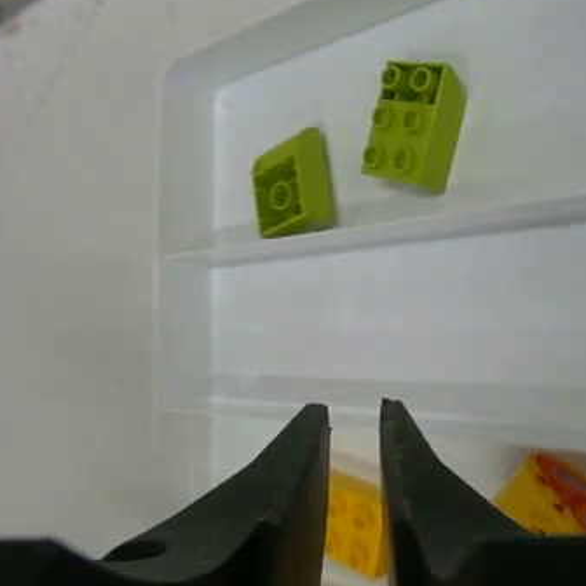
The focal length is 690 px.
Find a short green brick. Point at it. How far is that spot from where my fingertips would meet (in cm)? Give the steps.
Where the fingertips would meet: pixel (353, 416), depth ≈ 14.9 cm
Short green brick: pixel (419, 112), depth ≈ 26.9 cm
Forward = object depth − fingertip depth = 26.9 − 14.9 = 12.0 cm
Right of the fingertips ≈ 2.1 cm
Down from the fingertips ≈ -10.3 cm
Distance = √(forward² + right² + down²) = √(12.0² + 2.1² + (-10.3)²) = 16.0 cm
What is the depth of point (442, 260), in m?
0.286
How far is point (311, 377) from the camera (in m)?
0.333
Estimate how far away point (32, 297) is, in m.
0.536
